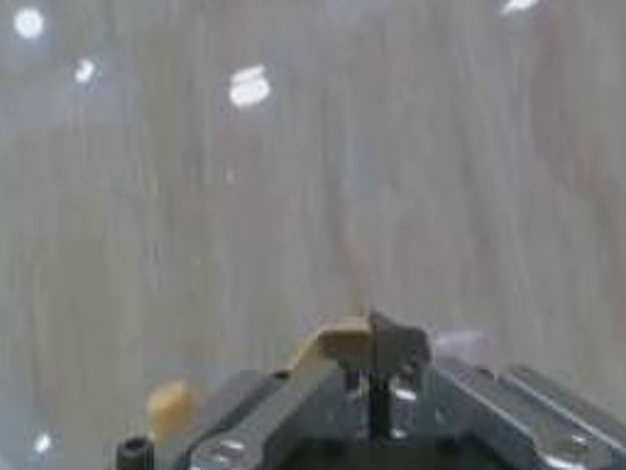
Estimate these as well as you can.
The surface at (213,118) sits 753 mm from the camera.
The surface at (209,133) sits 752 mm from the camera.
The surface at (539,221) sits 684 mm from the camera.
The surface at (448,11) sits 729 mm from the camera.
The surface at (196,353) sits 720 mm from the camera.
The surface at (101,126) sits 769 mm from the camera.
Looking through the camera, the surface at (3,6) is about 805 mm away.
